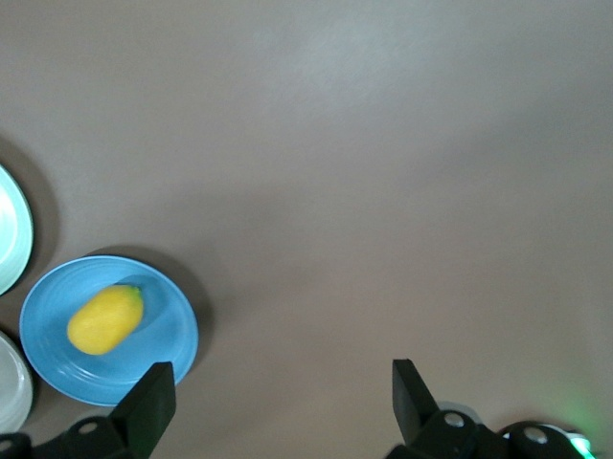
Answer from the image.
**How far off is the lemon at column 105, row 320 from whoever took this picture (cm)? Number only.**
38.5

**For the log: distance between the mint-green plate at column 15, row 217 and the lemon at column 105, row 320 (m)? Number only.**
0.149

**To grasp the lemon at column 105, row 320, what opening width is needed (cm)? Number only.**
5.6

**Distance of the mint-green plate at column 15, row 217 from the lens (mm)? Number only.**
394

